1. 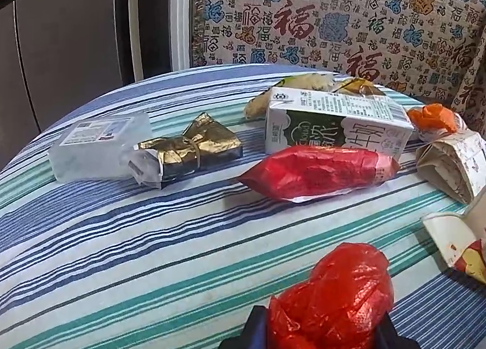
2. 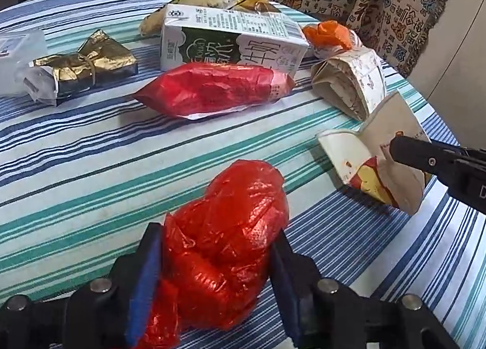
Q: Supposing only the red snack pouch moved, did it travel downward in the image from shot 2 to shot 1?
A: yes
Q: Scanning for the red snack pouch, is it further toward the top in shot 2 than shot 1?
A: yes
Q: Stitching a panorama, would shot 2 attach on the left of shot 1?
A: no
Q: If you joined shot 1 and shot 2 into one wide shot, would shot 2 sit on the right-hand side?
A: yes
